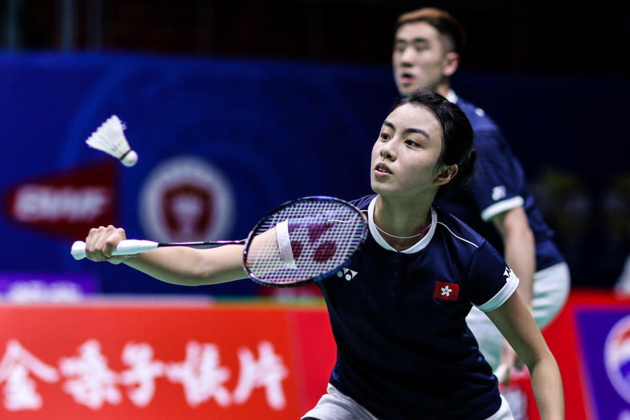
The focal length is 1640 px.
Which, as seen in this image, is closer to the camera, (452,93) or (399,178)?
(399,178)

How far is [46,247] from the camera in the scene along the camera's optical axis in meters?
15.9

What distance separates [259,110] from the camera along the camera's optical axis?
16562 millimetres

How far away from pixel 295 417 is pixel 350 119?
7.15 metres

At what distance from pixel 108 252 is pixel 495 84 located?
42.5 ft

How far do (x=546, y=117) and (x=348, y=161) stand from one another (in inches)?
91.4

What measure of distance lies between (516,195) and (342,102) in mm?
9820

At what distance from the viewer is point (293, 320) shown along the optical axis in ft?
34.4

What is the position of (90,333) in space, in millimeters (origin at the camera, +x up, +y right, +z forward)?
(-748, -1362, 9984)

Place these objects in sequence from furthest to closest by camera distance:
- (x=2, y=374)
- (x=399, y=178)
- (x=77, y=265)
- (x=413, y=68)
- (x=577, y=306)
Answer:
1. (x=77, y=265)
2. (x=577, y=306)
3. (x=2, y=374)
4. (x=413, y=68)
5. (x=399, y=178)

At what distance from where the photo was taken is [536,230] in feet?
24.7

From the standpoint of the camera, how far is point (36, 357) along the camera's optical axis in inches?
381

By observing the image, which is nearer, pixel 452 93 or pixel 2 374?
pixel 452 93

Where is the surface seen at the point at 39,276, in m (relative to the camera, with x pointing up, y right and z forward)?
(-0.64, -2.64, 15.77)

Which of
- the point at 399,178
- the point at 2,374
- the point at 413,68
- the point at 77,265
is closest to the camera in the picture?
the point at 399,178

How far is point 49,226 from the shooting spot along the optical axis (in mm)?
15961

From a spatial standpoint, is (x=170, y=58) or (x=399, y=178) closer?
(x=399, y=178)

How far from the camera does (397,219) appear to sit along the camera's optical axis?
497 cm

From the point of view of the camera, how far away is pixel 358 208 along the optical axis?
512 cm

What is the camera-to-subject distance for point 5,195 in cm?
1582

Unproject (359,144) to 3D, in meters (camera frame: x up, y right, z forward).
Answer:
(0.67, 0.46, 16.80)

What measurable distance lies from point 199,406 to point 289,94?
7.16 metres

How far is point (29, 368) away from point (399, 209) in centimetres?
512
